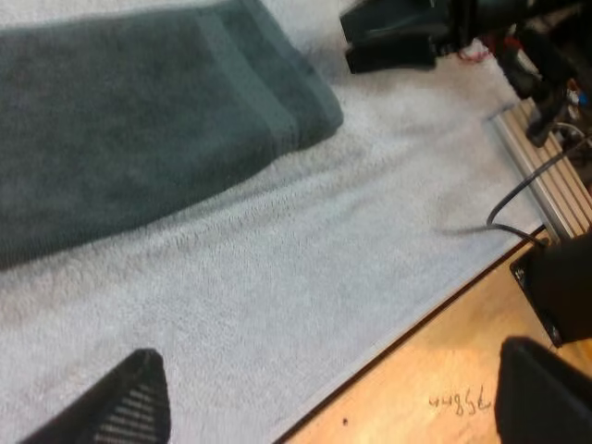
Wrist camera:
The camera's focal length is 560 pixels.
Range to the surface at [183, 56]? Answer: The surface at [183, 56] sits about 0.431 metres away.
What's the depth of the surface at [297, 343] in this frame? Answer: The camera is 0.401 metres from the surface at [297, 343].
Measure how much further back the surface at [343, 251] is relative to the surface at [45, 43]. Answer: Estimated 0.074 metres.
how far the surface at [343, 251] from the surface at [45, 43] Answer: It comes to 0.258 metres.
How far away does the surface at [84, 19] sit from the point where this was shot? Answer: About 0.399 metres.
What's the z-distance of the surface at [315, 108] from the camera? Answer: 0.481 metres.
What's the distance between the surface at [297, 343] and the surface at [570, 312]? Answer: I'd say 0.296 metres.
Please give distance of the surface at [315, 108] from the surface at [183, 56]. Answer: I'd say 0.116 metres.
